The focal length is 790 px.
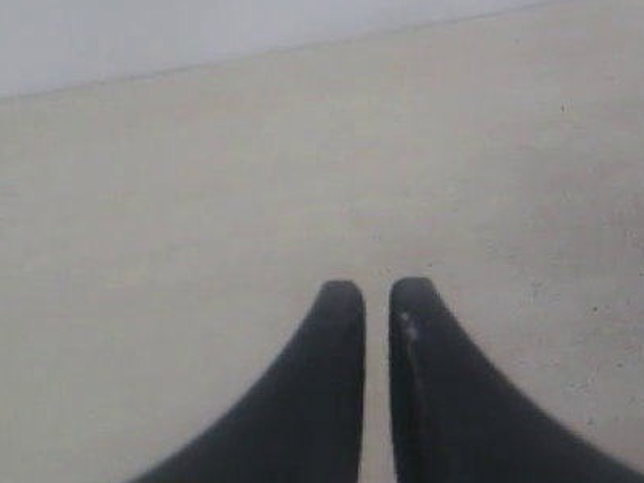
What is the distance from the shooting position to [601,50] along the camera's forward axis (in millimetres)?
565

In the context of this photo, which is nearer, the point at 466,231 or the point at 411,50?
the point at 466,231

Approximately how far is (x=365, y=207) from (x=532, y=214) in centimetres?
9.7

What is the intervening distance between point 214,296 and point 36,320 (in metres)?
0.097

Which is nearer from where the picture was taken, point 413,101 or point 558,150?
point 558,150

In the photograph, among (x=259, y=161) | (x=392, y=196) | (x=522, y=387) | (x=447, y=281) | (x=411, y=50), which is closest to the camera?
(x=522, y=387)

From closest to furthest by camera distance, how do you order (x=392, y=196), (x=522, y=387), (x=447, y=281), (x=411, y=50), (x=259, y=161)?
(x=522, y=387)
(x=447, y=281)
(x=392, y=196)
(x=259, y=161)
(x=411, y=50)

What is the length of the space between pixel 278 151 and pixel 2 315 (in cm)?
19.2

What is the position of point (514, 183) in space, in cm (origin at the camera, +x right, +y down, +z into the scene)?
(11.3, -3.3, 45.5)

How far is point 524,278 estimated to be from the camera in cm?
39.3

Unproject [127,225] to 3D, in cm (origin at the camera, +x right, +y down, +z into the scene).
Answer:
(-11.9, -1.1, 49.7)

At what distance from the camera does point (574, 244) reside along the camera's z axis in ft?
1.331

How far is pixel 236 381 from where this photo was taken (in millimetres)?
379

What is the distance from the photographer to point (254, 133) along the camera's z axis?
0.558 meters

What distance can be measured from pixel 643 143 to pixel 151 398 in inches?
12.24

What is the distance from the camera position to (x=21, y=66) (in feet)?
2.224

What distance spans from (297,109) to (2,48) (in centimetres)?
26.9

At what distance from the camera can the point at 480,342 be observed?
1.206 ft

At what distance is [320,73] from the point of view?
0.620 m

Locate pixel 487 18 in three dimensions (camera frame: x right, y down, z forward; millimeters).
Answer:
(140, -188, 646)

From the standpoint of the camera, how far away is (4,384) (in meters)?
0.410

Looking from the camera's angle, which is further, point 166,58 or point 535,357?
point 166,58

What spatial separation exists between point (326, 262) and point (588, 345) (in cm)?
14.5
